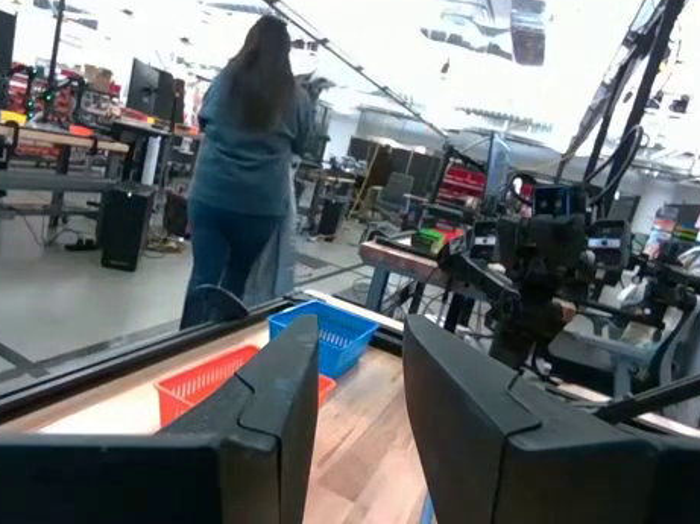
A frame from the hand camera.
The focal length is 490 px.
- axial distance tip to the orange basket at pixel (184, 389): 28.8 centimeters
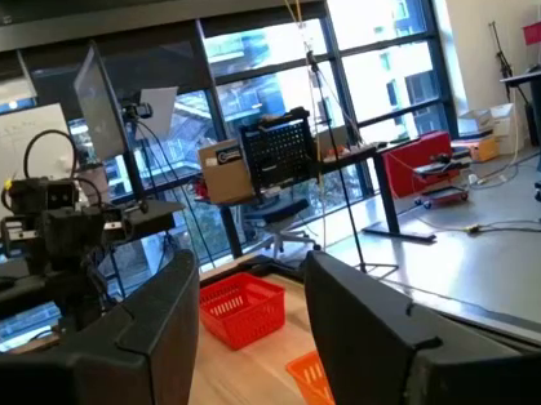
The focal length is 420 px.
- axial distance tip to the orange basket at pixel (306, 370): 23.8 centimeters
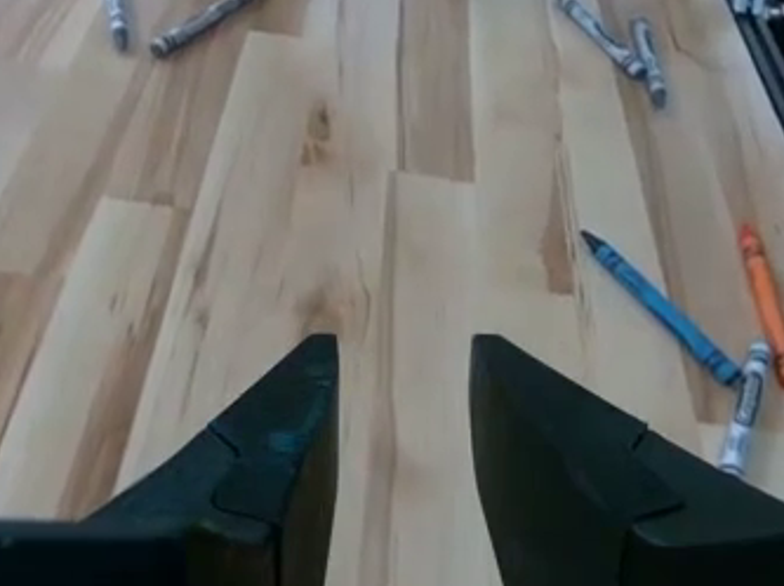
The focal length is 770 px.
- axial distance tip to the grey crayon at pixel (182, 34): 34.6 centimeters
